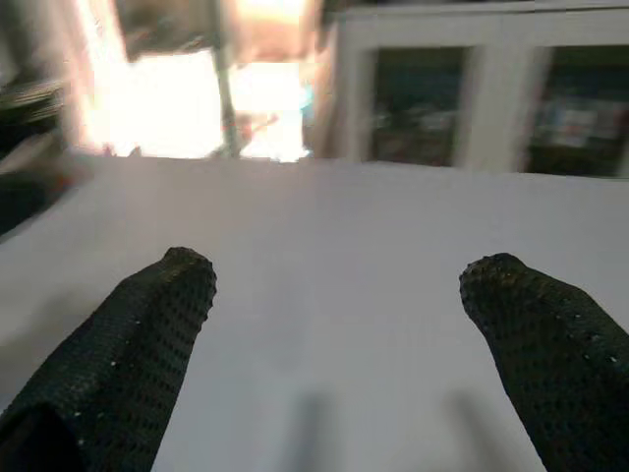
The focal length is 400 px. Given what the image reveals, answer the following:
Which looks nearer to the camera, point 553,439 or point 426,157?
point 553,439

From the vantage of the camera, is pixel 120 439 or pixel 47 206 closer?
pixel 120 439

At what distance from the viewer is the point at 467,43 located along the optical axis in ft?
2.656

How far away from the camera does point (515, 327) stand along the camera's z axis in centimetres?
8.3

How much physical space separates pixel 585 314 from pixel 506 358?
0.022 m

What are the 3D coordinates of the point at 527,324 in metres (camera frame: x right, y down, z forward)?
(0.043, 0.018, 0.079)

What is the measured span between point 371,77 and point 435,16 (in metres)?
0.173

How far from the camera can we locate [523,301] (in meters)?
0.080

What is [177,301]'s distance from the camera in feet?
0.267

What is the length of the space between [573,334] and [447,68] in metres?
0.900

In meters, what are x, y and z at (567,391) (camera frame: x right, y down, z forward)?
(0.044, 0.027, 0.068)

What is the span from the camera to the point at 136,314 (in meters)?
0.068

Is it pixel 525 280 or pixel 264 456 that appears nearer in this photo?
pixel 525 280

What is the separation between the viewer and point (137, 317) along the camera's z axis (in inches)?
2.65

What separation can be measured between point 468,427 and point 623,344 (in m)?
0.142

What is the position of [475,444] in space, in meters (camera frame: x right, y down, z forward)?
(0.072, 0.094, 0.174)

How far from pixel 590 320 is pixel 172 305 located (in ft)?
0.249

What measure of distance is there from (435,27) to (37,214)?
2.561 ft

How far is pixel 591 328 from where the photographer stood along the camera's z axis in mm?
65

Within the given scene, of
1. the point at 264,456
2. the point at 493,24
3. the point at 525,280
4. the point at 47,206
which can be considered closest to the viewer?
the point at 525,280

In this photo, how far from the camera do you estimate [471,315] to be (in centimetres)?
10.1

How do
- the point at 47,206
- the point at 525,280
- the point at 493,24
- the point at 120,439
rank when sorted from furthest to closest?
the point at 493,24, the point at 47,206, the point at 525,280, the point at 120,439

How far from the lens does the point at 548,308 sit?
7.2 cm
